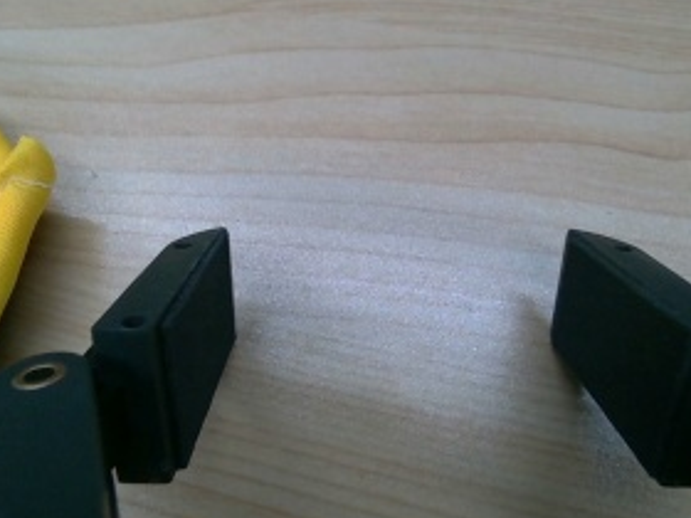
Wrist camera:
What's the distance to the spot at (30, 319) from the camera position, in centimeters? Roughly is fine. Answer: The spot at (30, 319) sits about 11 cm away.
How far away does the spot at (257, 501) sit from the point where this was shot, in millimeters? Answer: 95 mm from the camera.
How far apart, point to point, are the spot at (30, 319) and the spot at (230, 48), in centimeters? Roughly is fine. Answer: It's about 8 cm.
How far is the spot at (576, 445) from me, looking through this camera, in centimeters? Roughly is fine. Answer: I'd say 10 cm.
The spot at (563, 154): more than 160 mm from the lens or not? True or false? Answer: False
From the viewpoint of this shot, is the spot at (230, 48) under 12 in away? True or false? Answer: True
